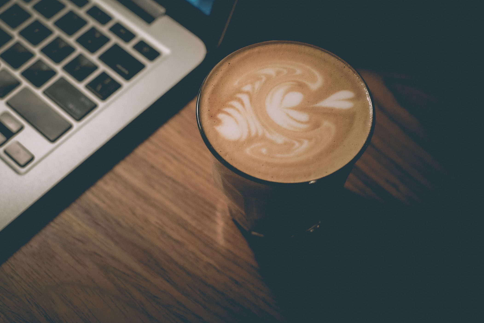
The true width of the glass cup near x=280, y=197 is 4.1 inches.
Measured across, the coffee cup near x=283, y=132 comes to 3.6 inches.
Measured from the camera, the coffee cup near x=283, y=132 is 10.1 inches away.
